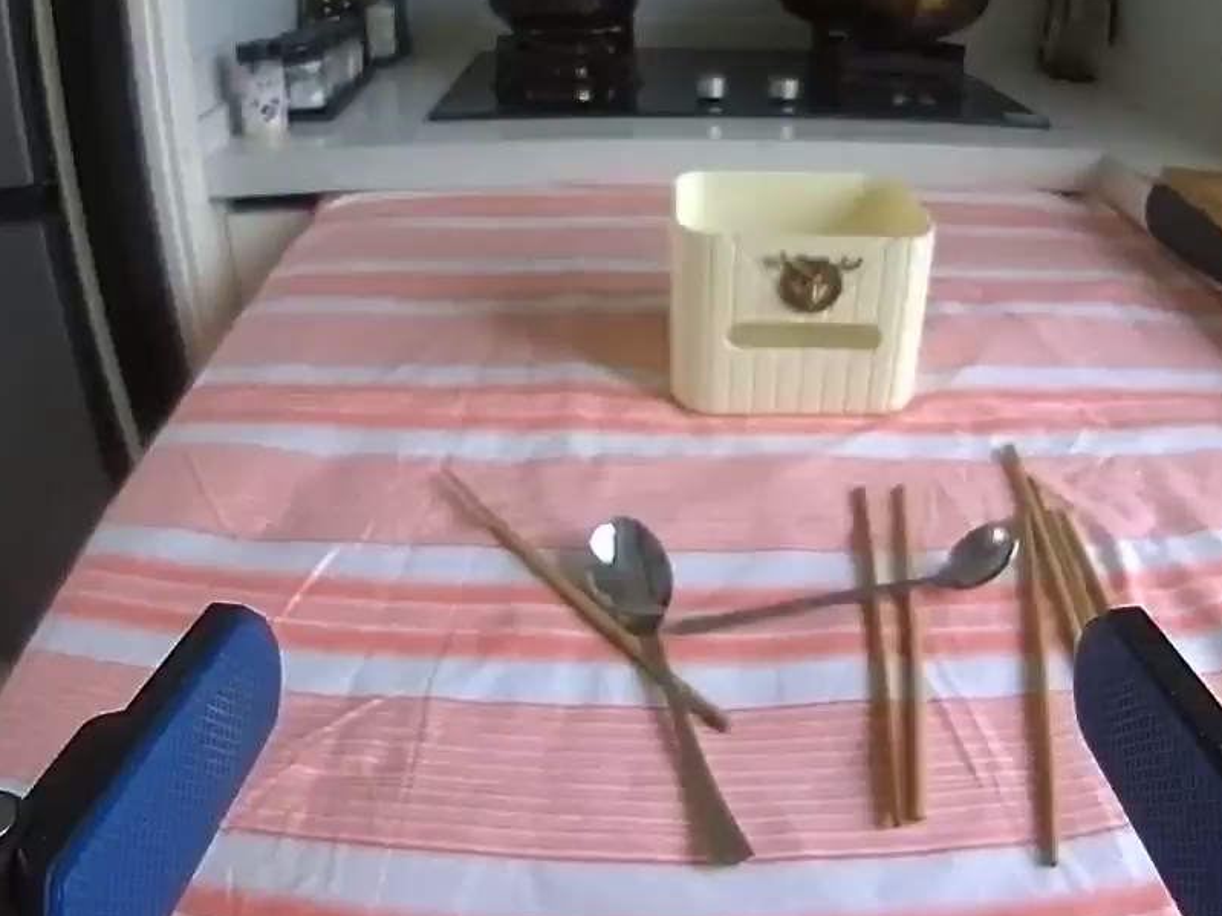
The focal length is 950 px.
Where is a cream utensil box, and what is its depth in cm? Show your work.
Pixel: (797, 274)
Opposite edges: (670, 292), (926, 295)
Size in pixels = sqrt((926 - 670)^2 + (295 - 292)^2) = 256 px
Actual size ≈ 15.9 cm
Depth = focal length * actual size / size in pixels = 950 * 15.9 / 256 = 59.0 cm
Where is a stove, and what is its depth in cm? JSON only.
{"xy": [575, 74], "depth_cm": 117.9}
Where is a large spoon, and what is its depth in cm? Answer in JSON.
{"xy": [626, 557], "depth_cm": 45.5}
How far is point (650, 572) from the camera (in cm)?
45.4
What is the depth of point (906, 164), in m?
1.004
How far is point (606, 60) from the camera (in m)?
1.191
